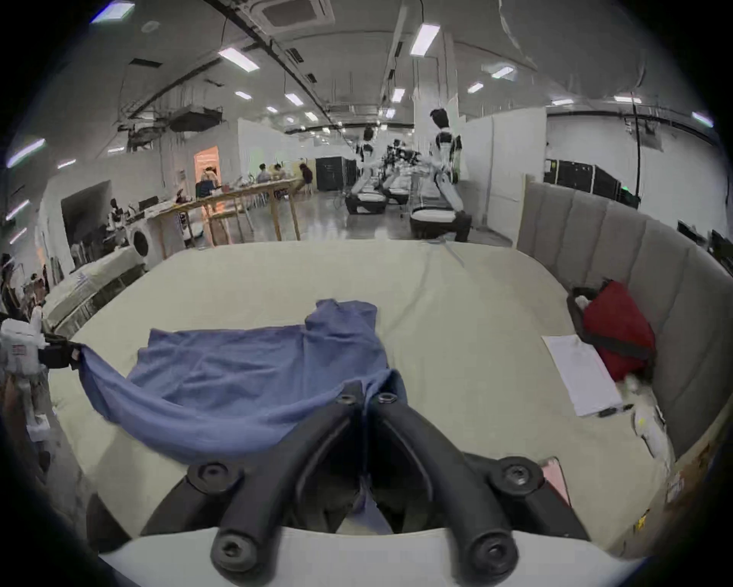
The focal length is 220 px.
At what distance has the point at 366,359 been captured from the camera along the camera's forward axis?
0.346 metres

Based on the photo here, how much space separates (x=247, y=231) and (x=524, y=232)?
3.491m

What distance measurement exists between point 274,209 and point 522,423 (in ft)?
6.532

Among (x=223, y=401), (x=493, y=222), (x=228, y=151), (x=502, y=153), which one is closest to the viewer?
(x=223, y=401)

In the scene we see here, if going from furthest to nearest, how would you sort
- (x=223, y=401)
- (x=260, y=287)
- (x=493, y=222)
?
(x=493, y=222) → (x=260, y=287) → (x=223, y=401)

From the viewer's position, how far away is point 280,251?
89.2 centimetres

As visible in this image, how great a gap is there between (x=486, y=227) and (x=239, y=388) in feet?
11.162

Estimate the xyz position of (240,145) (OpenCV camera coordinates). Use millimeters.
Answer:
(-3884, -4590, 4915)

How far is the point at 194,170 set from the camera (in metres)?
5.075

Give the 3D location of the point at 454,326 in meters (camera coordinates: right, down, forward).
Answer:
(0.191, 0.070, 0.446)

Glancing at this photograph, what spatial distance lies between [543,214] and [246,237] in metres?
3.411

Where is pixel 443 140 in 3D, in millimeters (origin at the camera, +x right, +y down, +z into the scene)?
(770, -1538, 1736)

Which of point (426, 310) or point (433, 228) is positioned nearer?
point (426, 310)

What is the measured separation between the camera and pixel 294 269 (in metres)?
0.710

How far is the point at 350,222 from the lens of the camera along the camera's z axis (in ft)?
10.660

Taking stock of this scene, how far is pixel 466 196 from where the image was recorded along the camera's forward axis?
318.0 centimetres

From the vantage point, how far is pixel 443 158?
183.5 cm

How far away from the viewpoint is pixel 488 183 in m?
2.565

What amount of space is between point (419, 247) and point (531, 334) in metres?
0.580

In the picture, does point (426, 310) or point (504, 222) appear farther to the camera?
point (504, 222)

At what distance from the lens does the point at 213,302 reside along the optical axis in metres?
0.541

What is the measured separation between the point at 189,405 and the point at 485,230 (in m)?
3.462

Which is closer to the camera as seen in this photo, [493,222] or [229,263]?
[229,263]
